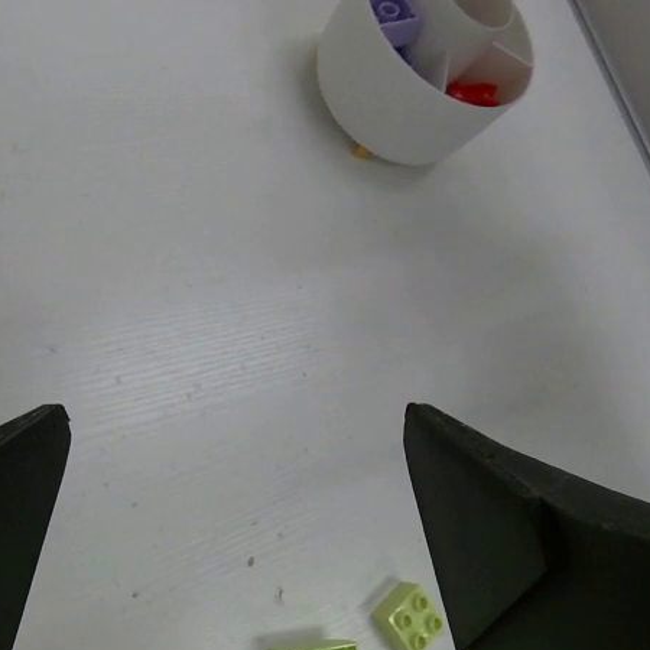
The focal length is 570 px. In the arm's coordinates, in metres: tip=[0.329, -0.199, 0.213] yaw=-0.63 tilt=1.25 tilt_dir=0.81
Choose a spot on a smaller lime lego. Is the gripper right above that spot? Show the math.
Smaller lime lego: at (405, 614)
Spot straight below the gripper: (122, 489)
Error right in the image ≈ 0.172 m
Error up in the image ≈ -0.071 m
Image right, in the arm's axes = (cos(yaw), sin(yaw)) = (cos(-0.63), sin(-0.63)) = (0.808, -0.589)
Image up, in the arm's axes = (-sin(yaw), cos(yaw)) = (0.589, 0.808)
Move = error right * image right + error up * image up = 0.172 * (0.808, -0.589) + (-0.071) * (0.589, 0.808) = (0.097, -0.159) m
Goal = tip + move = (0.329, -0.199) + (0.097, -0.159) = (0.426, -0.358) m
Length of the move = sqrt(0.097^2 + (-0.159)^2) = 0.186 m
Lined up (within 0.02 m)? 0.186 >= 0.02, so no
